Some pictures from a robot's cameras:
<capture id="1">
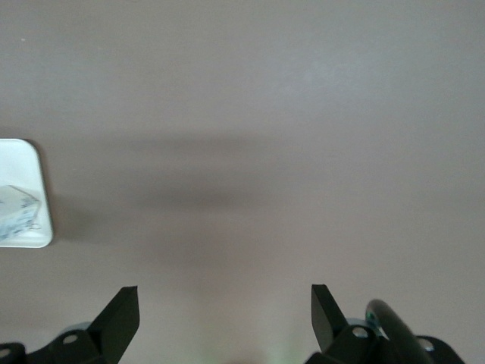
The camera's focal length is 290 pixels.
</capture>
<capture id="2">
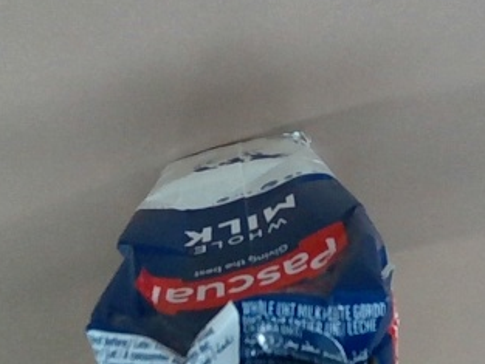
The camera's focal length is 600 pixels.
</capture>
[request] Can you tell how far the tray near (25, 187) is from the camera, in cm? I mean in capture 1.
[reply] 55.4cm.
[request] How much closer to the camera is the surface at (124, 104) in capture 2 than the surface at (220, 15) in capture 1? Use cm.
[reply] 16.2cm.
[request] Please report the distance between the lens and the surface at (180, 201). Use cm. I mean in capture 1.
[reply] 54.0cm.
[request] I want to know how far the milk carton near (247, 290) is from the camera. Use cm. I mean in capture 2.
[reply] 13.7cm.
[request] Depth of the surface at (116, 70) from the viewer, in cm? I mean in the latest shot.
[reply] 28.7cm.
